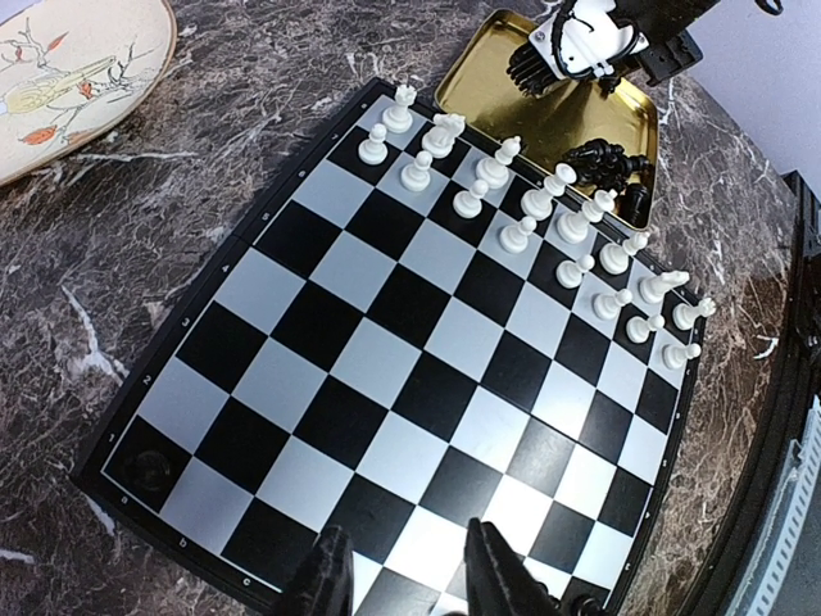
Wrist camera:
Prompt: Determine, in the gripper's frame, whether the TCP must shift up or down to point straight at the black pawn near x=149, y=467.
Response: down

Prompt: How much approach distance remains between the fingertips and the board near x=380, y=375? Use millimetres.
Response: 105

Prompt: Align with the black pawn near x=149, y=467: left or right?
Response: left

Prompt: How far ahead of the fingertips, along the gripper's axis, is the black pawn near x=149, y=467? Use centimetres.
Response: 5.6

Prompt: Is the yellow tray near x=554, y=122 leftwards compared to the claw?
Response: nope

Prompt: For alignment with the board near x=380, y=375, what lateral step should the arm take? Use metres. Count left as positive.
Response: 0.012

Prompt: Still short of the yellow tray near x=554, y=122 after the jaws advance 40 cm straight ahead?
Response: nope

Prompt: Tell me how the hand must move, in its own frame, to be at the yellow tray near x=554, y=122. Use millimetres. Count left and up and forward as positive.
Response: [-114, 95, 271]

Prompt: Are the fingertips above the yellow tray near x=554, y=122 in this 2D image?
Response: nope

